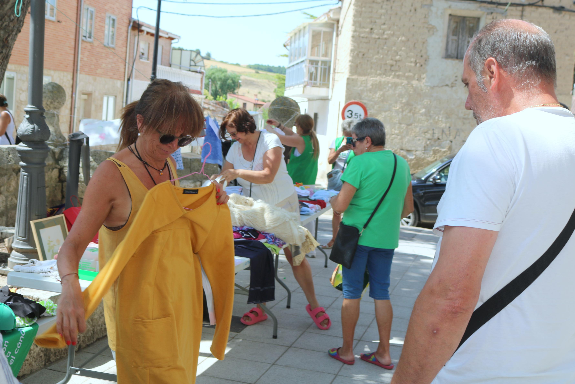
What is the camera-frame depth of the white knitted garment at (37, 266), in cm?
329.7
